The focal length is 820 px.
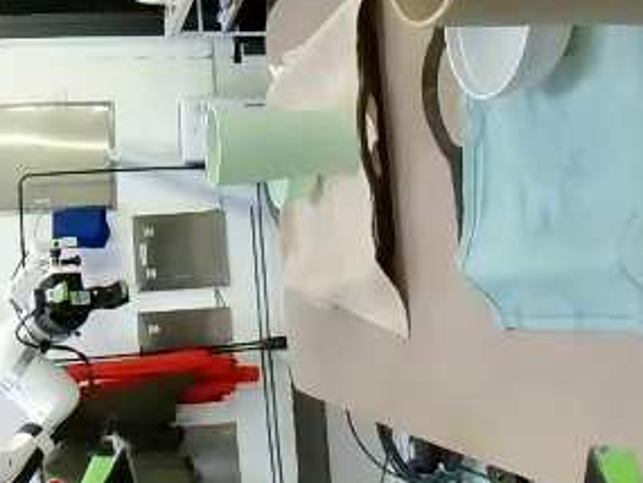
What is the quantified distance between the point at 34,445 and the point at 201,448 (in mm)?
3336

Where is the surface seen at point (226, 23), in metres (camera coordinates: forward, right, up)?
(3.611, -0.433, 0.986)

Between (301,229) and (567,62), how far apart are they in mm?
614

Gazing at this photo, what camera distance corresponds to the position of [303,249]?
3.490 feet

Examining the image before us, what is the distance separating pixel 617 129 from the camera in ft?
1.496

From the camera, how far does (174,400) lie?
4428mm

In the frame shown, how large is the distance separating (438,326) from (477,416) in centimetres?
9.9

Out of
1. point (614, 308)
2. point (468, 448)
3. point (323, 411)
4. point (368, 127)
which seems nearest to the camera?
point (614, 308)

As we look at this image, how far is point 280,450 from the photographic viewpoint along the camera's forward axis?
4.572 metres

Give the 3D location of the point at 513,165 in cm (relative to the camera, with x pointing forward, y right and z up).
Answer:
(56.7, 13.6, 5.4)

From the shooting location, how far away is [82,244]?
4.407 metres

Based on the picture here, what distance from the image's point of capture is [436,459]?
1028 mm

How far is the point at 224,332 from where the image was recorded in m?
4.572

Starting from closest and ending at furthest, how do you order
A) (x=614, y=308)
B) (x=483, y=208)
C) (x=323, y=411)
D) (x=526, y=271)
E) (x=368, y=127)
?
(x=614, y=308), (x=526, y=271), (x=483, y=208), (x=368, y=127), (x=323, y=411)

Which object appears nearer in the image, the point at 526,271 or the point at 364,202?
the point at 526,271

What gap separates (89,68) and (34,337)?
354.2 centimetres

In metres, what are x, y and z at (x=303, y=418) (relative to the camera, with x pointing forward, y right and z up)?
(4.488, -0.104, -0.985)

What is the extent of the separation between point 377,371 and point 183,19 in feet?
9.642

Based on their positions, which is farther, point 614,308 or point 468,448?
point 468,448

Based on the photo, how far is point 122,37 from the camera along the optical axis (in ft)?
14.766

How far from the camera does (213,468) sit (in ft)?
14.715

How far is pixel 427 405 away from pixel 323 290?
0.853 feet

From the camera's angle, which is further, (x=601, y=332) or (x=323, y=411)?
(x=323, y=411)
